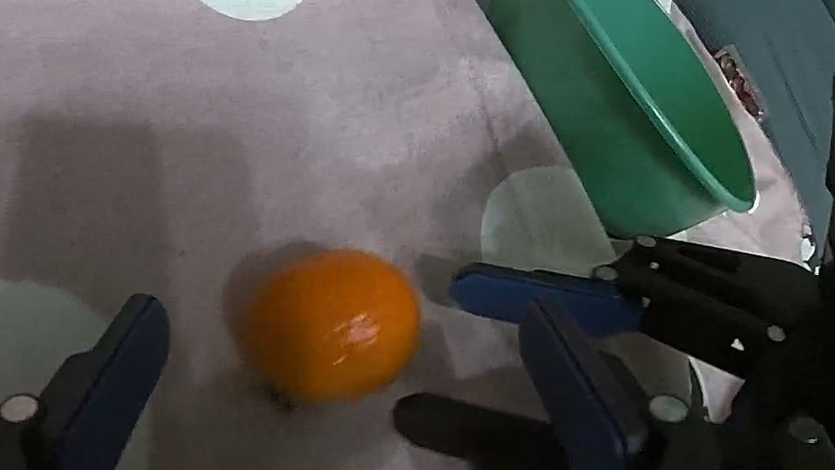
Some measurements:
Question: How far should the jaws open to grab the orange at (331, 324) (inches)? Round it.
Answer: Around 2 inches, I'd say.

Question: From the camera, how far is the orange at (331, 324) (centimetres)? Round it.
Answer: It's 12 centimetres away.

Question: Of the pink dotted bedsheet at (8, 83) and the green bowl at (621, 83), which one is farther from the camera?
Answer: The green bowl is deeper.

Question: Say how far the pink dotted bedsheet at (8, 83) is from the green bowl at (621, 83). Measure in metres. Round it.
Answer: The distance is about 0.23 metres.

